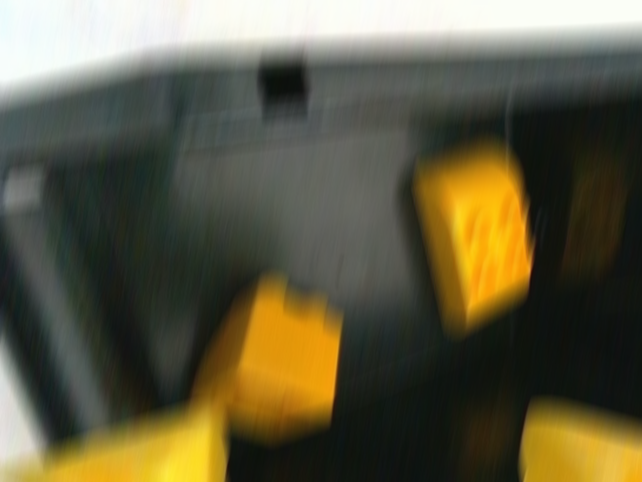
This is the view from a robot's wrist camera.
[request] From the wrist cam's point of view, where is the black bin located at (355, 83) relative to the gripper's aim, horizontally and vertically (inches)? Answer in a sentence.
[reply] Aligning the claw with the black bin located at (355, 83) in the gripper frame takes 0.1 in to the left and 2.6 in up.
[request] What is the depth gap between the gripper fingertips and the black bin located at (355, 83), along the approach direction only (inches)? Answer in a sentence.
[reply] Measured along the approach axis, the fingertips are short of the black bin located at (355, 83) by 0.4 in.
